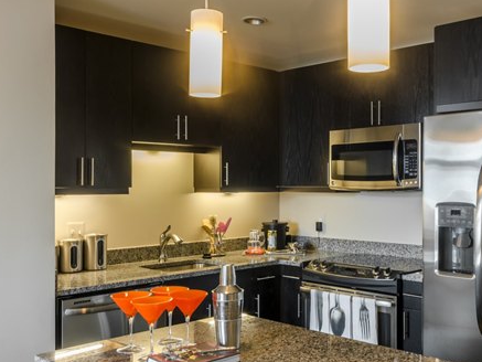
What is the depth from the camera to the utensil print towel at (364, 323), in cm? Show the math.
Edges: (364, 296), (364, 342)
Actual span parallel to the image plane ≈ 29.3 cm
Span in the image = 342 − 296 = 46 px
Focal length ≈ 530 px
Depth = focal length × actual span ÷ span in the image = 530 × 29.3 ÷ 46 = 337.6 cm
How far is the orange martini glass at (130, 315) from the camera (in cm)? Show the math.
Edges: (129, 290), (137, 352)
Actual span parallel to the image plane ≈ 19.9 cm
Span in the image = √((137 − 129)² + (352 − 290)²) = 63 px
Depth = focal length × actual span ÷ span in the image = 530 × 19.9 ÷ 63 = 167.4 cm
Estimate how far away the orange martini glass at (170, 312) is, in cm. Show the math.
Edges: (169, 285), (169, 345)
Actual span parallel to the image plane ≈ 19.7 cm
Span in the image = 345 − 285 = 60 px
Depth = focal length × actual span ÷ span in the image = 530 × 19.7 ÷ 60 = 174.0 cm
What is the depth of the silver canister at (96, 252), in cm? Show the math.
Edges: (95, 233), (95, 270)
Actual span parallel to the image plane ≈ 23.9 cm
Span in the image = 270 − 233 = 37 px
Depth = focal length × actual span ÷ span in the image = 530 × 23.9 ÷ 37 = 342.4 cm
